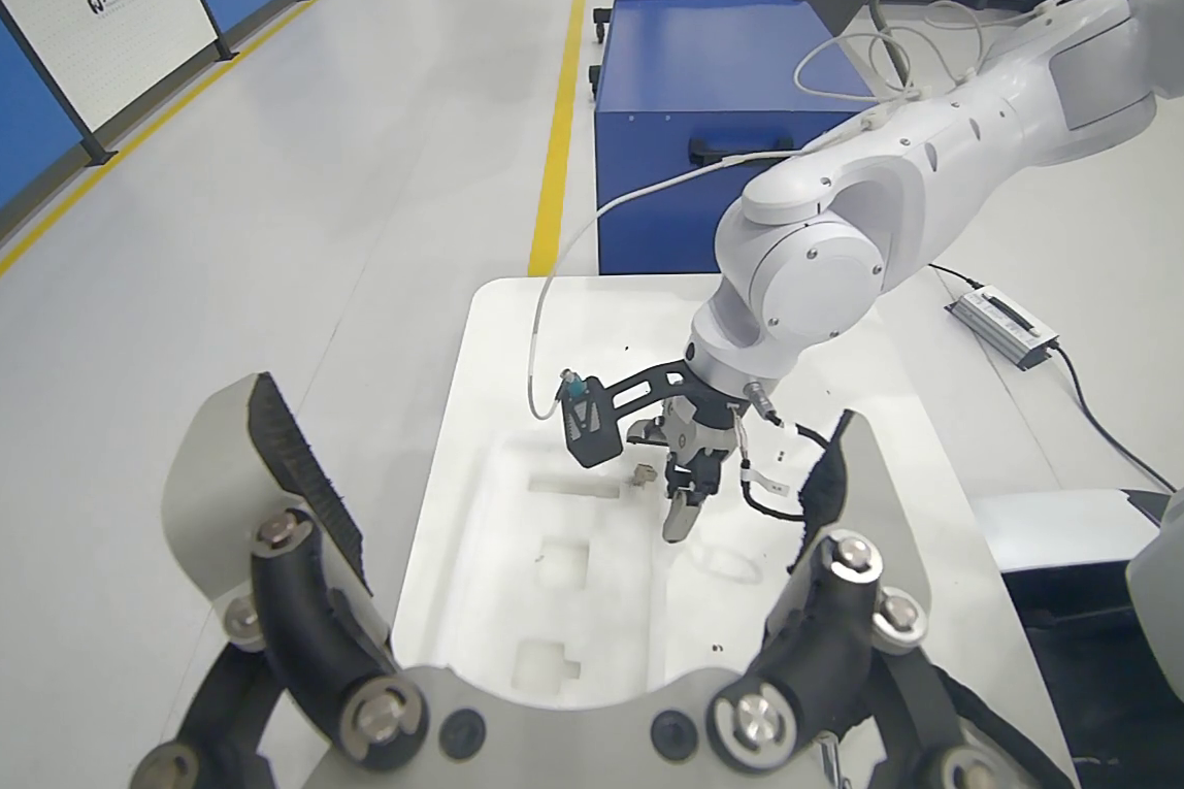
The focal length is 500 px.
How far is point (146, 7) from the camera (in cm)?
266.0
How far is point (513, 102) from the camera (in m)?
2.542
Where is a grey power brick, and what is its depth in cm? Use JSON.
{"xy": [1001, 328], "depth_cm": 137.1}
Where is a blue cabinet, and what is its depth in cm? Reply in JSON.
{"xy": [708, 72], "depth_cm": 74.5}
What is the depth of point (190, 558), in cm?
7.8
